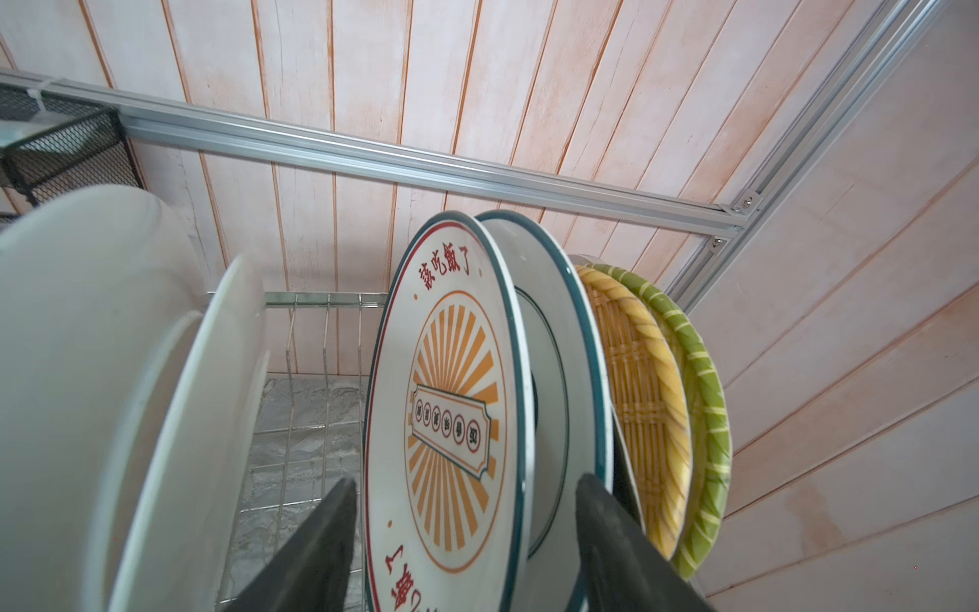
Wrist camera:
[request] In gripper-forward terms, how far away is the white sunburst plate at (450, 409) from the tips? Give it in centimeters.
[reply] 5.7cm.
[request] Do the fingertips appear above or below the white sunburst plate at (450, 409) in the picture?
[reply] Below.
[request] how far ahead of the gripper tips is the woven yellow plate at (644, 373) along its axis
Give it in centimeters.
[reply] 5.9cm.
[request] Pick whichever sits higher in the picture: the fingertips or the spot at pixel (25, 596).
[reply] The fingertips.
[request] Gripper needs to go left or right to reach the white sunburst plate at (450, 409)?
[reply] Left.
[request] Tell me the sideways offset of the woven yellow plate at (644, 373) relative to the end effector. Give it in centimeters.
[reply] 7.6cm to the right.
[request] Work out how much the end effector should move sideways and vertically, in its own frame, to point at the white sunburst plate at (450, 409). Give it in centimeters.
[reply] 1.0cm to the left, 2.3cm down.
